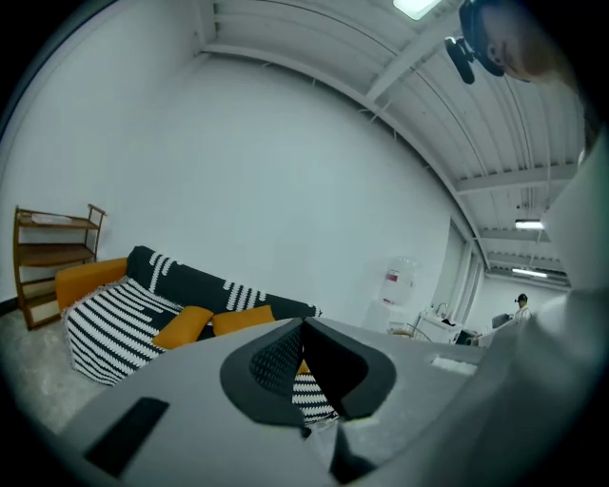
How far from the camera would you say the spot at pixel column 187, row 153 is, in centimeters? A rough figure will do. Leave out the unit.
87
Is the spot at pixel column 329, row 287 in excess of 73 cm from the lens? Reply YES or NO.
YES
Where in the image can you see a small pillow?
column 186, row 326
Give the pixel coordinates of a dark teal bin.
not visible
